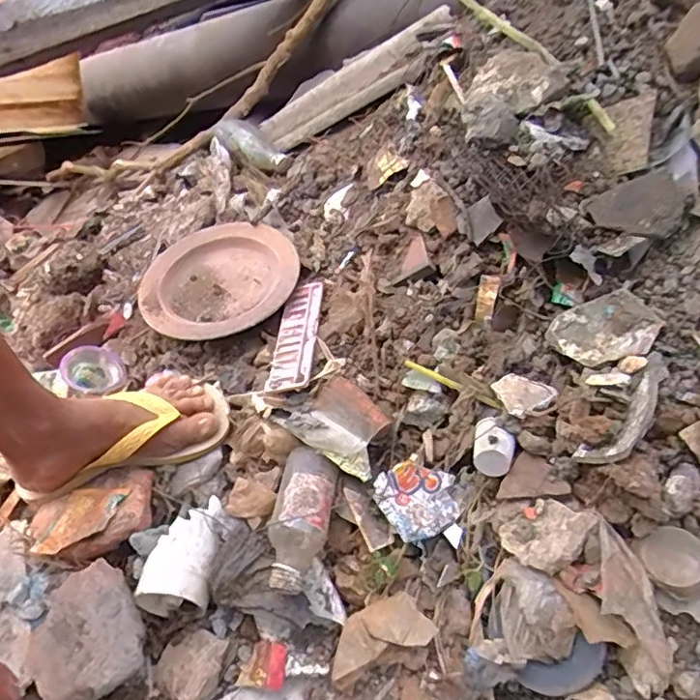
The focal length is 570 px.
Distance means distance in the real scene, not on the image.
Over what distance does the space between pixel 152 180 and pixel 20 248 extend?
0.933 feet

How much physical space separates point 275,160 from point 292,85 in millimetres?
234

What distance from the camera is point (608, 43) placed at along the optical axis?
509 mm

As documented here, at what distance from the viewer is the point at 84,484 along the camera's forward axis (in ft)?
1.99

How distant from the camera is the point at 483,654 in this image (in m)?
0.45

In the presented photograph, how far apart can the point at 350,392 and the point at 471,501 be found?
6.01 inches

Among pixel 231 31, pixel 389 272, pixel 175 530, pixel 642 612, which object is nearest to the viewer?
pixel 642 612

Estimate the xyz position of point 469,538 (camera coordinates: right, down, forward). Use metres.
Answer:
(0.104, 0.164, 0.501)

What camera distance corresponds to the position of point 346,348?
2.012 ft

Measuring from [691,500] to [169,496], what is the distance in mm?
460

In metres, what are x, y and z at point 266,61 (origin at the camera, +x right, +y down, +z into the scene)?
(-0.145, -0.501, 0.997)

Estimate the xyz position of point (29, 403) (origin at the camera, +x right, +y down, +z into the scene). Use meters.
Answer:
(-0.300, 0.050, 0.537)

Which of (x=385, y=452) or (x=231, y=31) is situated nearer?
(x=385, y=452)

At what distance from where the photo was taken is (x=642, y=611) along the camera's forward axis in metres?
0.41

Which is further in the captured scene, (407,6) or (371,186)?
(407,6)

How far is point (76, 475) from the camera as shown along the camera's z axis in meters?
0.60

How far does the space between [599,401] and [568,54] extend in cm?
32.4

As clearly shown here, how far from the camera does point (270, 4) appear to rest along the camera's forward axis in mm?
1093

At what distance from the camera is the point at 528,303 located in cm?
54.7

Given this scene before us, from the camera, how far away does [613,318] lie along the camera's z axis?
0.48 meters

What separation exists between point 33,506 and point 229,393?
0.25m

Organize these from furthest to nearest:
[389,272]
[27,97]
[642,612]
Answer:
[27,97], [389,272], [642,612]

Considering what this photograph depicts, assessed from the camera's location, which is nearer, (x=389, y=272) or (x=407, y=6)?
(x=389, y=272)
